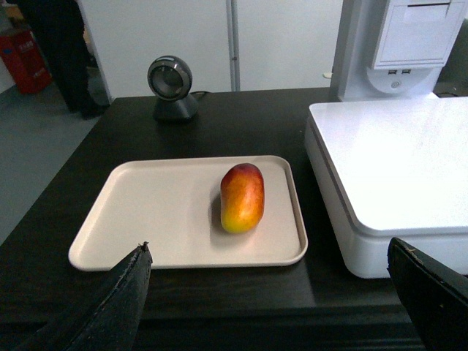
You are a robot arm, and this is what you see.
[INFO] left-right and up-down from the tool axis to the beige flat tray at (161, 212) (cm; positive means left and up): (12, -19)
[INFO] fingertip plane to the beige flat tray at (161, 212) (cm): 28
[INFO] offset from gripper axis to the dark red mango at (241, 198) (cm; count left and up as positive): (1, -14)
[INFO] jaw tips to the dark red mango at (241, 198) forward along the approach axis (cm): 24
